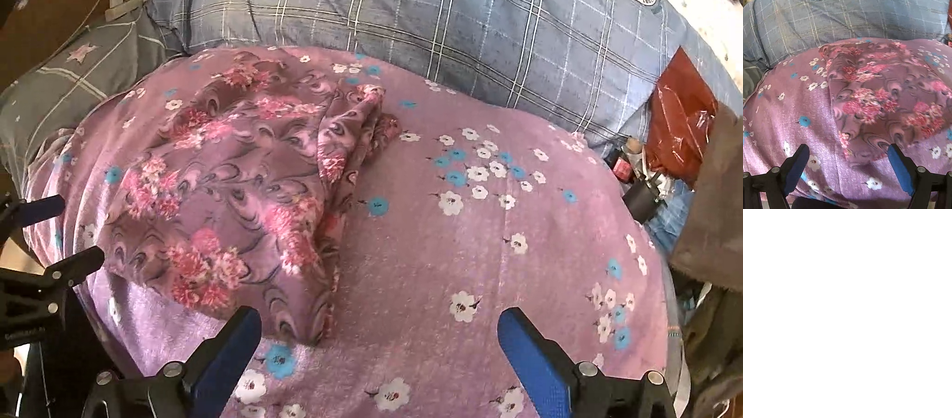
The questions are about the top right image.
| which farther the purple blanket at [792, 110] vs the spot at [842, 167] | purple blanket at [792, 110] |
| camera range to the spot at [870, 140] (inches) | 5.4 |
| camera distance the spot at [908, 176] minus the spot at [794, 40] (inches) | -15.6 |
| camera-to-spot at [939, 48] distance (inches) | 15.2 |
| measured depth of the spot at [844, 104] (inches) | 6.4 |
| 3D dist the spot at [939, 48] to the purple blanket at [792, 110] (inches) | 24.8 |
